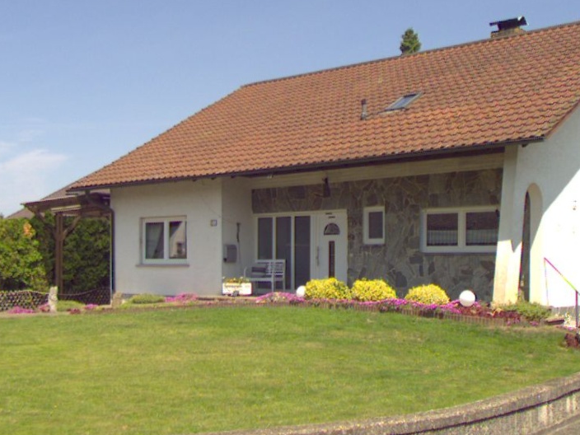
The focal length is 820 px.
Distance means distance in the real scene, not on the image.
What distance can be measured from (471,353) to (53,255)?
1853 cm

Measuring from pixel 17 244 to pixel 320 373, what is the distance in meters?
18.4

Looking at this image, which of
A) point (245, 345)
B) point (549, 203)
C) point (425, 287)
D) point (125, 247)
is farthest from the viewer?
point (125, 247)

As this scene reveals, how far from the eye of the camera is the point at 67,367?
34.3 ft

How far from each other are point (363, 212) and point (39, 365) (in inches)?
438

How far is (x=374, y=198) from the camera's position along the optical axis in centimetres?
2002

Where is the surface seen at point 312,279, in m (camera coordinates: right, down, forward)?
(0.49, 1.33, 18.03)

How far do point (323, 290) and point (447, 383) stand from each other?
7955mm

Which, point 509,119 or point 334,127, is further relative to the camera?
point 334,127

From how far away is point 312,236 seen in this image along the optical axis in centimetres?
2133

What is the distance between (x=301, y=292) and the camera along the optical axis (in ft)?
60.4

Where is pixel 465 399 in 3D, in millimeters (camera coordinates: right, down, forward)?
(1859, 1881, 8749)

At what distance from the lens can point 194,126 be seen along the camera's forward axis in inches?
1031

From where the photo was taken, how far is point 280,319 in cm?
1507

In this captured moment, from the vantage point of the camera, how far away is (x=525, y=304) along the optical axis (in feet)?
50.2

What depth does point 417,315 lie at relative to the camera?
50.2 ft

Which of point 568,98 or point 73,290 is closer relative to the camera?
point 568,98

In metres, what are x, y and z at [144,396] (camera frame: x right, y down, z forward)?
(-1.54, 1.82, 8.48)

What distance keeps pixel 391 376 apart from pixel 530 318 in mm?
5650

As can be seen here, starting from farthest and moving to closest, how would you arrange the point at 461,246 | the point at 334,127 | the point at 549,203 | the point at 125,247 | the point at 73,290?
the point at 73,290 > the point at 125,247 > the point at 334,127 > the point at 461,246 > the point at 549,203

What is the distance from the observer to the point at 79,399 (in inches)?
329

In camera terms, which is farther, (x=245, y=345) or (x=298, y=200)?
(x=298, y=200)

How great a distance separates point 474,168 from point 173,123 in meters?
12.5
